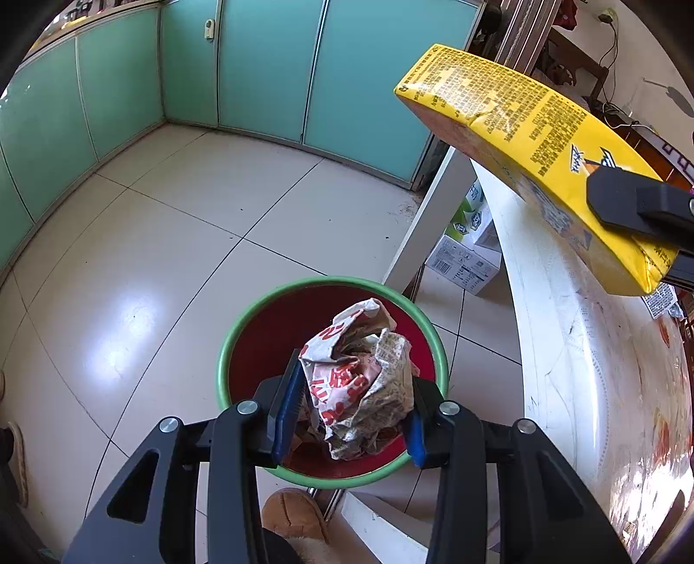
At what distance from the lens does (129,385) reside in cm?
39.2

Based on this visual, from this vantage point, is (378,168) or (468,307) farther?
(378,168)

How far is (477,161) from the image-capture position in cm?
11.1

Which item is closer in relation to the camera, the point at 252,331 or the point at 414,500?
the point at 252,331

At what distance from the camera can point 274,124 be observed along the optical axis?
82.9 cm

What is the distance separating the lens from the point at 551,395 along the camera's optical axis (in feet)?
0.32

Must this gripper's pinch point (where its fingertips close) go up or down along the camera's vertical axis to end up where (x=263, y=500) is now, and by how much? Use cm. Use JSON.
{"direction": "down", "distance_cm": 34.5}

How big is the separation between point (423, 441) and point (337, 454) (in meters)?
0.04

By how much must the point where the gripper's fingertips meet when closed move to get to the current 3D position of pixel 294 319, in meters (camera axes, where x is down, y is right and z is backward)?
(0.001, -0.072, -0.223)

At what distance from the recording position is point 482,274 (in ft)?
2.08

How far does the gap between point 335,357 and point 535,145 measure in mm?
99

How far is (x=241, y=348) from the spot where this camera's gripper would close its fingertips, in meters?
0.19

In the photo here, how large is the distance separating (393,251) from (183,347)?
1.884 feet

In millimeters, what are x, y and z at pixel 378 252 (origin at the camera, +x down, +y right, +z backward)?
(-107, 84, -708)

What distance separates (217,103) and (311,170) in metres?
0.55

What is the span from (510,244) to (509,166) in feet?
0.34

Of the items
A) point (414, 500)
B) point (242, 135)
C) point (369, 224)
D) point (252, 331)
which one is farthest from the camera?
point (242, 135)

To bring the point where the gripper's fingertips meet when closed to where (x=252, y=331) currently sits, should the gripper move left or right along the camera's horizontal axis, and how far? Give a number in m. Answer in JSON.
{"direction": "left", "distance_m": 0.111}

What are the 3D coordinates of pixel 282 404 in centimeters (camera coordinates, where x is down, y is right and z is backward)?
(3.6, -2.1, -7.9)

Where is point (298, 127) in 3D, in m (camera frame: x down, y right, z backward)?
(-0.590, -0.176, -0.813)

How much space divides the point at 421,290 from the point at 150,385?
0.67m

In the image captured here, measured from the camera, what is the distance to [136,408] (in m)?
0.37

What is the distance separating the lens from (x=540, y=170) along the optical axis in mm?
61

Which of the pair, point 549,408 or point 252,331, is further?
point 252,331

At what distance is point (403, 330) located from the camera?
330 mm

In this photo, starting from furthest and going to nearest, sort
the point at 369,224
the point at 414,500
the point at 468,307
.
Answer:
the point at 369,224 → the point at 468,307 → the point at 414,500

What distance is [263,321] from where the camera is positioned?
0.31 metres
